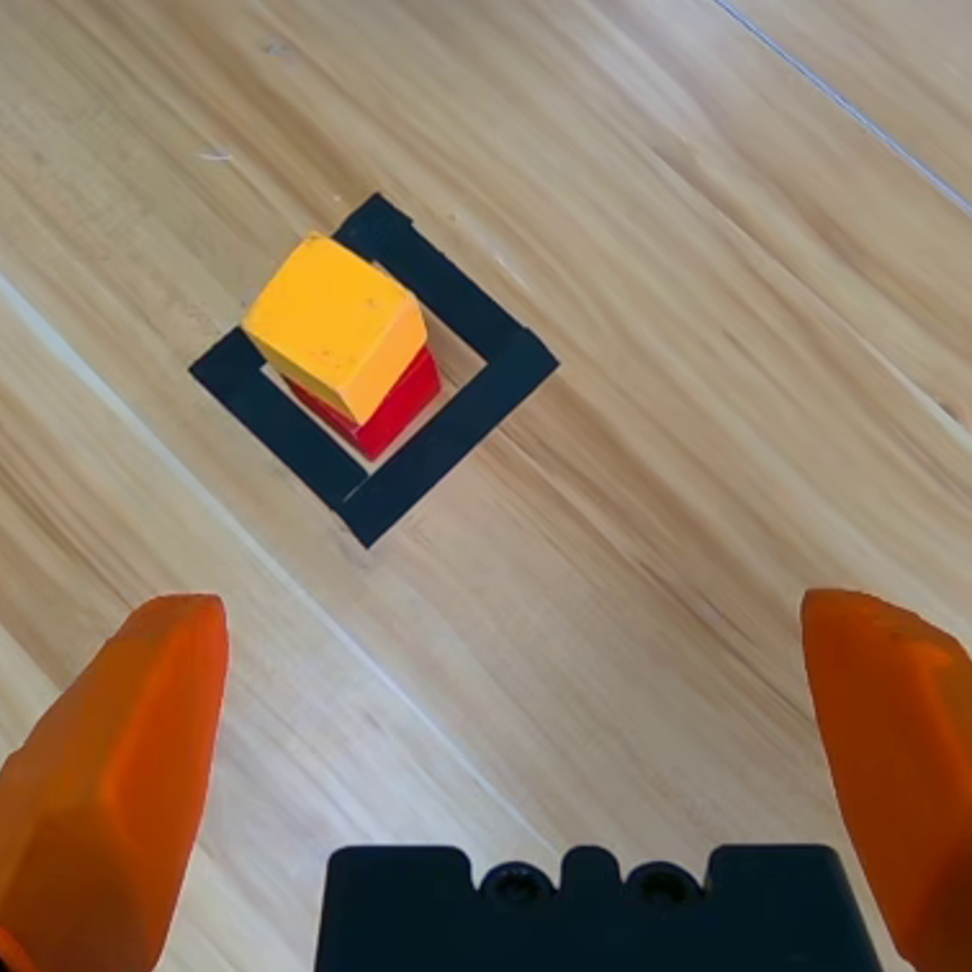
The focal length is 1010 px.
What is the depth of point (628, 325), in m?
0.39
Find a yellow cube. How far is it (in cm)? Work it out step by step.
Pixel: (335, 320)
Edges: (273, 278), (400, 374)
Apparent size = sqrt((400 - 273)^2 + (374 - 278)^2) = 159 px
Physical size ≈ 5.0 cm
Depth = focal length * physical size / apparent size = 1010 * 5.0 / 159 = 31.8 cm
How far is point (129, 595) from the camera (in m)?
0.38
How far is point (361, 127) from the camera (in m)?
0.41
